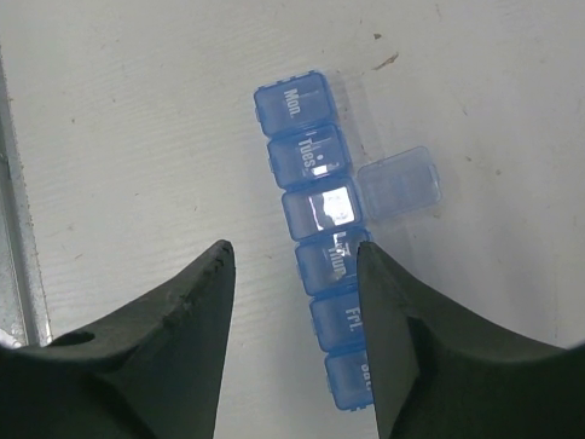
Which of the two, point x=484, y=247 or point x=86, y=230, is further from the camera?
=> Point x=86, y=230
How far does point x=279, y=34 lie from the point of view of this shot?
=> About 10.6 inches
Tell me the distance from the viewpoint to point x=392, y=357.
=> About 3.9 inches
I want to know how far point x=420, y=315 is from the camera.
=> About 3.5 inches
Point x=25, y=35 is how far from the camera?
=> About 11.7 inches
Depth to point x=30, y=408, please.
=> About 1.8 inches
